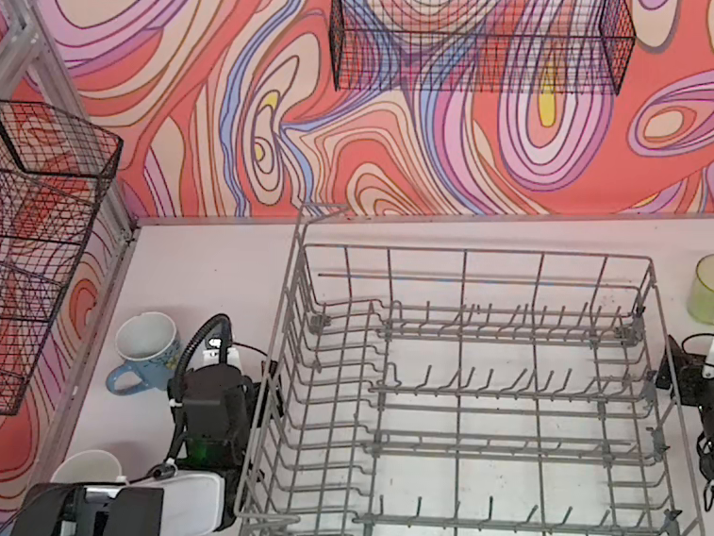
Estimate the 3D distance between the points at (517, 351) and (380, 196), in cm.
40.4
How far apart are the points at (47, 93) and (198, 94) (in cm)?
21.5
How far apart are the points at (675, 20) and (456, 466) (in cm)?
71.6
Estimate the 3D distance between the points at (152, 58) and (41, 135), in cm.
19.5
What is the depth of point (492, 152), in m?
1.19
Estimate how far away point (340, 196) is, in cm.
125.2
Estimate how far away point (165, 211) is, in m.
1.26
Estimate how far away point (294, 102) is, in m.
1.11
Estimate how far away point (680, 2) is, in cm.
99.9
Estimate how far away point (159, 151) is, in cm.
116.1
